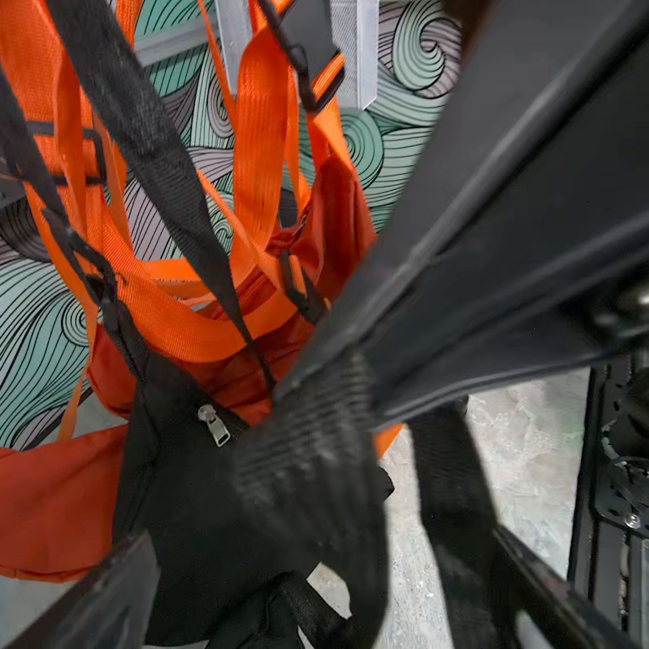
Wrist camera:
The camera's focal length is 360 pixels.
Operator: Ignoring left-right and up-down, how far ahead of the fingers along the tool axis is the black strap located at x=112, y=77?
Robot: 0.091 metres
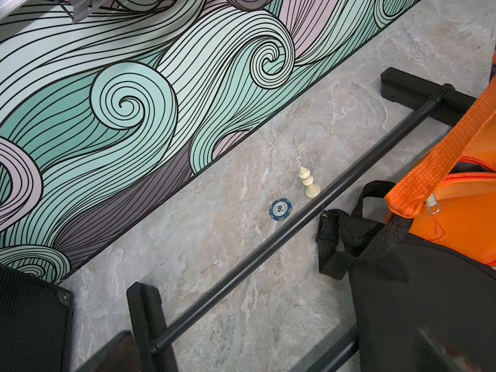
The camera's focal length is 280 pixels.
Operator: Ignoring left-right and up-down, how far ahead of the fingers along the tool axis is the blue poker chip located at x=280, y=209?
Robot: 0.346 metres
